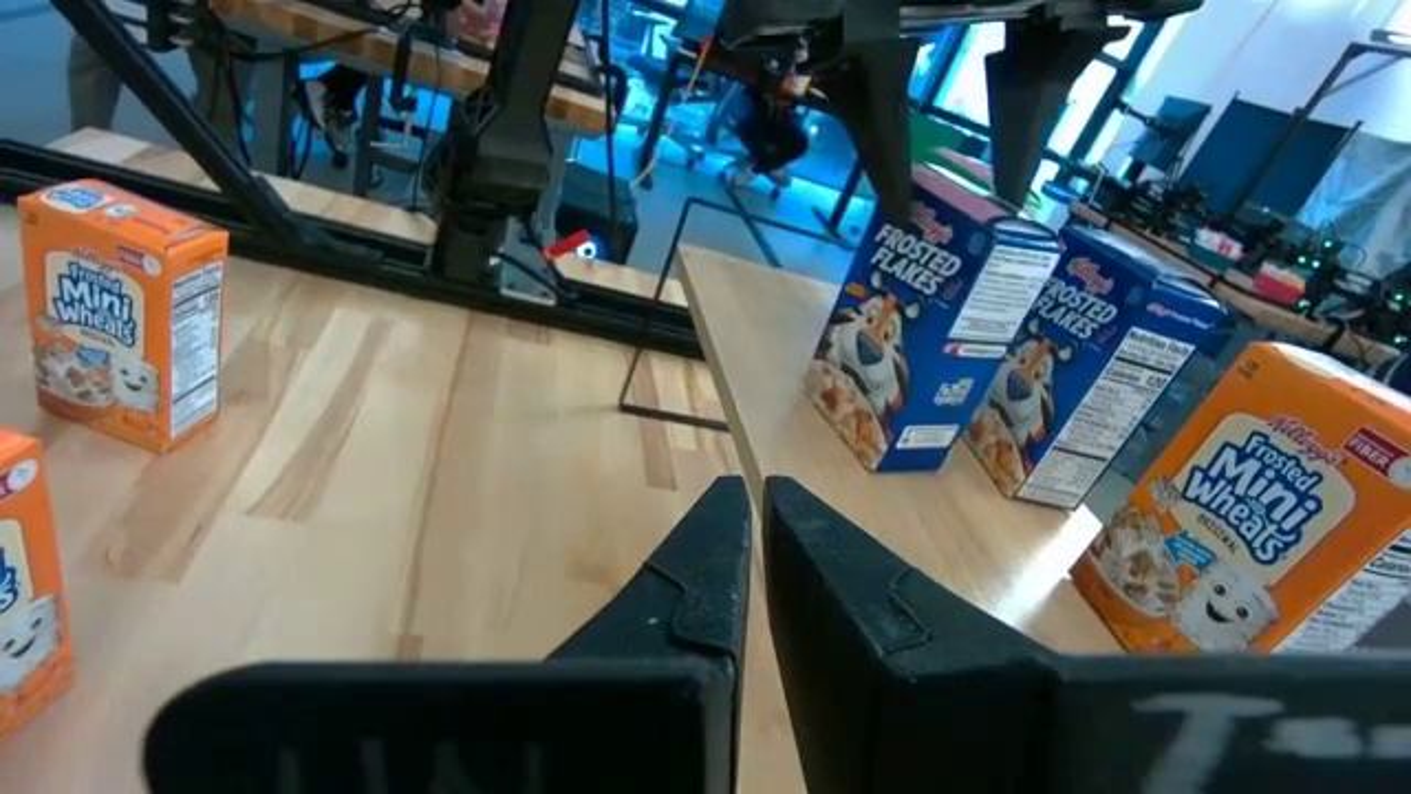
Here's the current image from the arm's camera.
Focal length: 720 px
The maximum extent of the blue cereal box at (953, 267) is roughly 126 mm.
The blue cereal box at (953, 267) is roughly 82 mm across.
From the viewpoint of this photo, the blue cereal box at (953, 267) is 291 mm away.
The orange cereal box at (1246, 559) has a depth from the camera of 243 mm.
